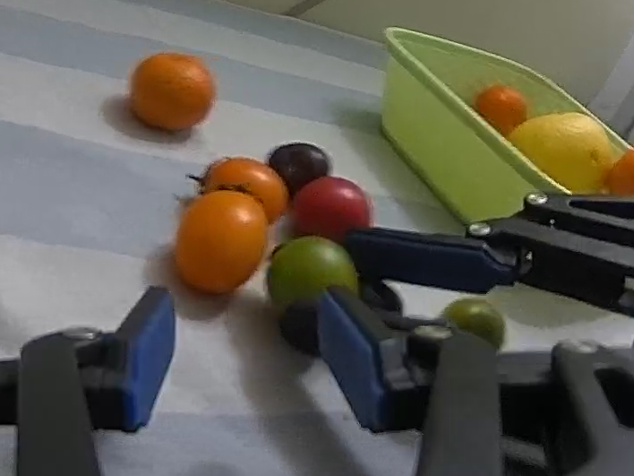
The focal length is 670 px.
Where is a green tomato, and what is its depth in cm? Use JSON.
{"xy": [310, 265], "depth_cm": 20.6}
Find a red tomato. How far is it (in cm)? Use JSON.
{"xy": [329, 204], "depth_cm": 25.5}
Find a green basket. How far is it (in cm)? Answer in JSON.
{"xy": [433, 127], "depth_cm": 33.9}
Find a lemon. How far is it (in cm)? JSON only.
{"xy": [568, 148], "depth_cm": 33.4}
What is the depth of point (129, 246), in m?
0.221
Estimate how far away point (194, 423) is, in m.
0.172
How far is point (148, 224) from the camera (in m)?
0.235
